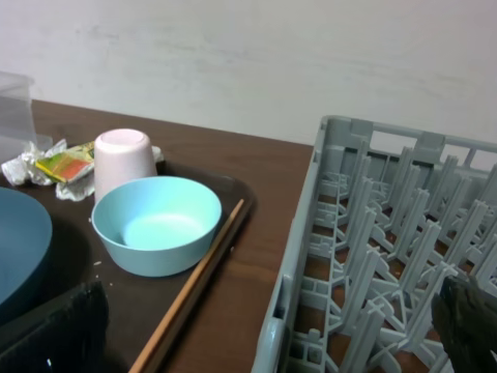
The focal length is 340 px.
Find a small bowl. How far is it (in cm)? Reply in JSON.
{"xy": [156, 216], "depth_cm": 37.2}
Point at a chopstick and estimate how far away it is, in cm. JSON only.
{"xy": [154, 341], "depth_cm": 24.7}
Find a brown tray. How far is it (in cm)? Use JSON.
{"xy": [140, 295], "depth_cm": 28.6}
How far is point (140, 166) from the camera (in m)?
0.358
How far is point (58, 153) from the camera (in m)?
0.397
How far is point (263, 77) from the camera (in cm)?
57.6
